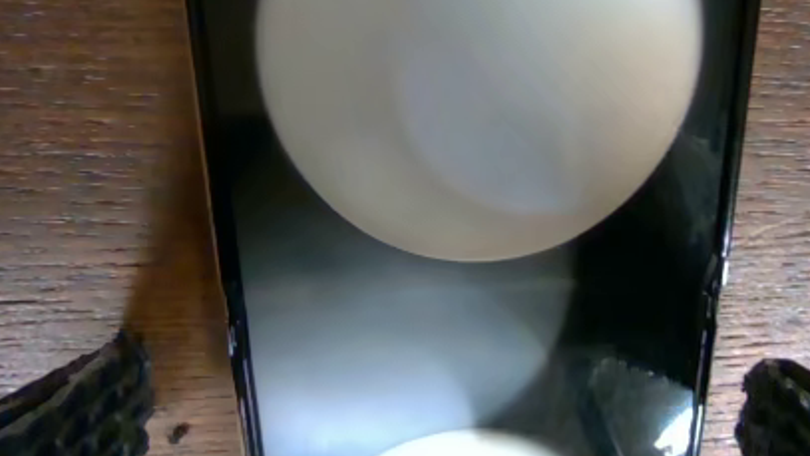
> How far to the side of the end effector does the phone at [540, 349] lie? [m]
right 0.013 m
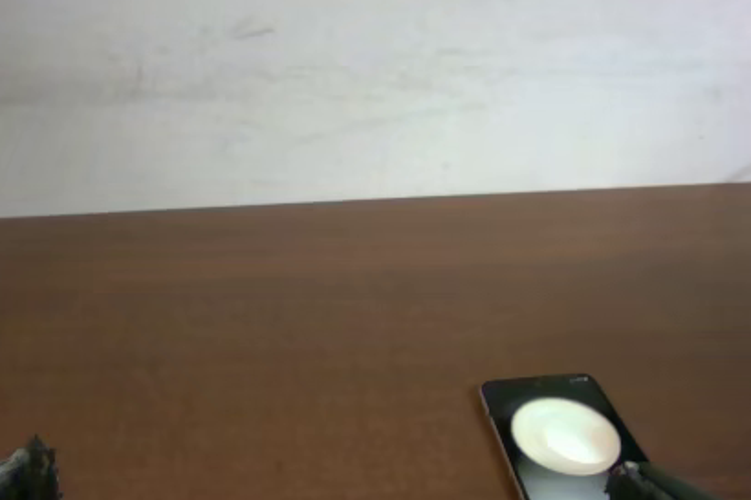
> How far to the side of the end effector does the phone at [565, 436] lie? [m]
right 0.121 m
